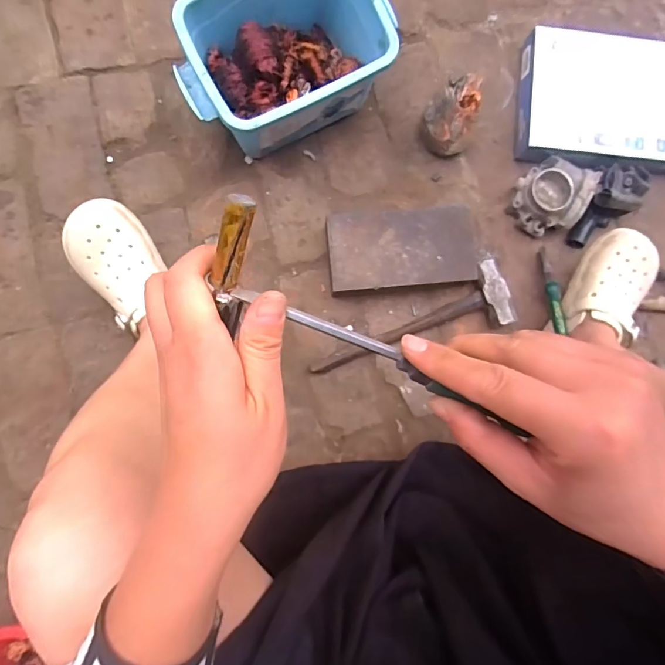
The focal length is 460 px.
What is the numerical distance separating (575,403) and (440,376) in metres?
0.056

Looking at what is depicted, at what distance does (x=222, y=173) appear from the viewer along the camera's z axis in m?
0.744

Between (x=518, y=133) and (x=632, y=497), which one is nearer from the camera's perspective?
(x=632, y=497)

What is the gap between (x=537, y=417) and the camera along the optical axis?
7.50 inches

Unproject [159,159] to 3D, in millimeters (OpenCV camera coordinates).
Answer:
(-276, -277, 735)

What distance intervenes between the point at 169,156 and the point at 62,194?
0.173 meters

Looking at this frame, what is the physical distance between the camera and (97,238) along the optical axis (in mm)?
582

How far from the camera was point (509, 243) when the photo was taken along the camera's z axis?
0.753m

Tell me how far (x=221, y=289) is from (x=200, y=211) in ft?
1.833

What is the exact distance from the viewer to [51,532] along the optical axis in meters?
0.268

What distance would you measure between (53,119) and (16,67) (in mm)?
96

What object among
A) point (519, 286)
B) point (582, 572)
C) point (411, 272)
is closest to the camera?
point (582, 572)

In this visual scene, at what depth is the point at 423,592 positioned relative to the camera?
459 millimetres

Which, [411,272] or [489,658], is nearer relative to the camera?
[489,658]

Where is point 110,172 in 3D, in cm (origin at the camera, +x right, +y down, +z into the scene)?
(-34.9, -25.2, 72.4)

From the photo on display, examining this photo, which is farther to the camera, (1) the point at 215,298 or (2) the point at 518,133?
(2) the point at 518,133

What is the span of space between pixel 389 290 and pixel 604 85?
0.460 metres

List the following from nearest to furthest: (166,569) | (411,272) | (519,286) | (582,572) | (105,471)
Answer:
(166,569) < (105,471) < (582,572) < (411,272) < (519,286)

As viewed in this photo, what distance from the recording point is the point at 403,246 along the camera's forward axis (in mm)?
692

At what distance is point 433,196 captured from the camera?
76.0 cm

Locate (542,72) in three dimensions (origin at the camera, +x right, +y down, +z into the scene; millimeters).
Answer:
(326, -403, 712)

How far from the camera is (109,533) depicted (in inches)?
10.89

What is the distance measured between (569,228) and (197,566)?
71.6 centimetres
